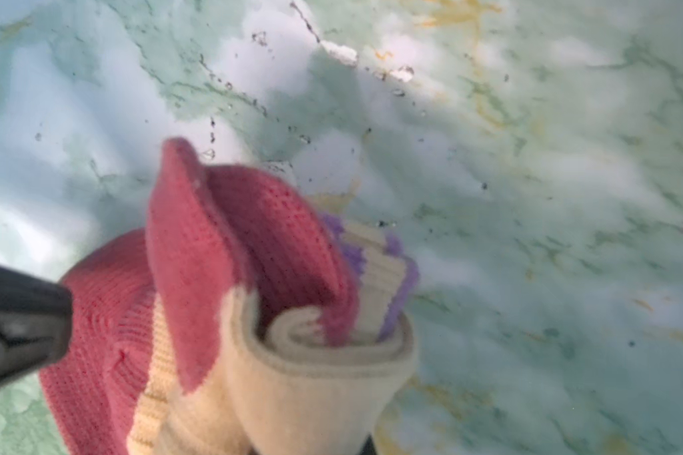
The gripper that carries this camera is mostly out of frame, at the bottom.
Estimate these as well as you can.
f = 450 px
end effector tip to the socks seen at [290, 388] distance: 0.04 m.
